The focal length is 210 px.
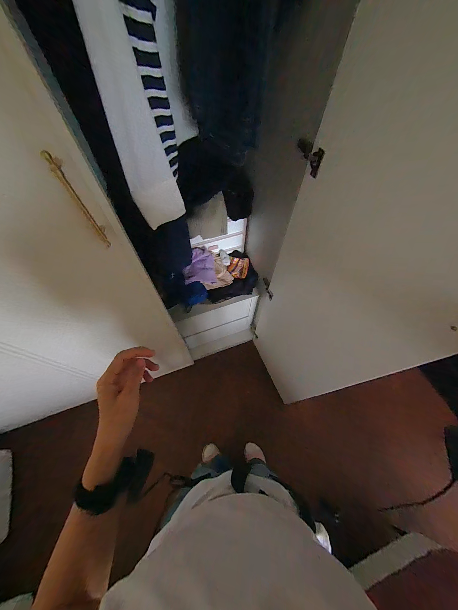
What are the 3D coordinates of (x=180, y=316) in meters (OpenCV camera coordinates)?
(-0.264, 0.060, 1.151)

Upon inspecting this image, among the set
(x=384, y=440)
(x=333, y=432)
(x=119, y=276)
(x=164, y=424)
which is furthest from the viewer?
(x=164, y=424)

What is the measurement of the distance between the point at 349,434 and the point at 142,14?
4.958ft

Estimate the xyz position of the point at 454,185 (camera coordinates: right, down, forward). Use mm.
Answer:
(389, -207, 367)

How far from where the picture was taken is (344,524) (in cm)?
95.8

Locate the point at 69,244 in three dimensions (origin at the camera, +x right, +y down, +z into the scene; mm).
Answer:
(-363, -138, 485)

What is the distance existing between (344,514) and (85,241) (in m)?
1.49

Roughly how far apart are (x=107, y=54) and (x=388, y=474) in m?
1.41

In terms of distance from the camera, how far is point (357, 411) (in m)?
1.04

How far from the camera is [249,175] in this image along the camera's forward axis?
0.87 metres

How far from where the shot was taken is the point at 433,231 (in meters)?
0.40

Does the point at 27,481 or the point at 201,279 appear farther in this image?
the point at 27,481

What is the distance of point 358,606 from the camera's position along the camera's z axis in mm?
205

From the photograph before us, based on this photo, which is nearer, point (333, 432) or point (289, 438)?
point (333, 432)

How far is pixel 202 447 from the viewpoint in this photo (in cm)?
130.4

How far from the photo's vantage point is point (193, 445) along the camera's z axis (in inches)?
50.89

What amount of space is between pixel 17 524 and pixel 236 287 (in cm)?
183.9

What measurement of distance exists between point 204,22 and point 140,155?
528 millimetres

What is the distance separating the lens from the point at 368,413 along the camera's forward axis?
3.164 feet

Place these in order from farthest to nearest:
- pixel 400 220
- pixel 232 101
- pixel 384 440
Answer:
pixel 384 440 > pixel 232 101 > pixel 400 220

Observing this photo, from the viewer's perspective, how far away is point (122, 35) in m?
0.30

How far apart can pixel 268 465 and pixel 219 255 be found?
4.178ft

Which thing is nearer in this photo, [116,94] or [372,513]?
[116,94]
